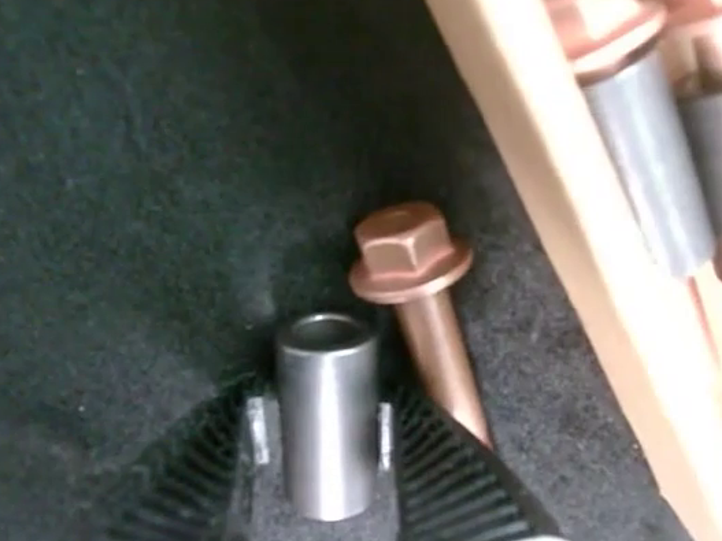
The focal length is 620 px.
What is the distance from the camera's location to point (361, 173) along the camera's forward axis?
0.106 metres

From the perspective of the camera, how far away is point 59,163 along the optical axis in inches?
4.06

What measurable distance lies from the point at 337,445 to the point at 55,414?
5.7cm

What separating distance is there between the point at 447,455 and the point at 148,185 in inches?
2.64

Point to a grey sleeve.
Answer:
(325,369)

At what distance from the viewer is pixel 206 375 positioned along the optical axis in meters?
0.119

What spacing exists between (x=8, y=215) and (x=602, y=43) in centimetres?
10.1

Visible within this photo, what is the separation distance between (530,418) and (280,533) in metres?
0.060

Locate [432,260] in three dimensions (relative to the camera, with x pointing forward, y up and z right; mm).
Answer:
(106, 2, 12)

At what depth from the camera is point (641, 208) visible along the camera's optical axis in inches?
4.21

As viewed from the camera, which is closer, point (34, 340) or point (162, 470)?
point (162, 470)

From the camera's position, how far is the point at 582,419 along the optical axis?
12.5cm

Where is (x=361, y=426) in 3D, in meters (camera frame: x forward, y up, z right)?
(0.110, -0.028, 0.000)

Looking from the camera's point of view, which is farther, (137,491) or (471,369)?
(471,369)

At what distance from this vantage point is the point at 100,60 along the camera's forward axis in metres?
0.098

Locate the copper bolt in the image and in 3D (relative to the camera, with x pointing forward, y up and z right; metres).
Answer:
(419, 317), at (0.112, -0.008, 0.011)

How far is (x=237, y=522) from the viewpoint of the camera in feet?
0.298

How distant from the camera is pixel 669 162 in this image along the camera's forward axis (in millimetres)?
104

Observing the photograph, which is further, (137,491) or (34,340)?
(34,340)

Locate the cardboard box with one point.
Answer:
(569,232)
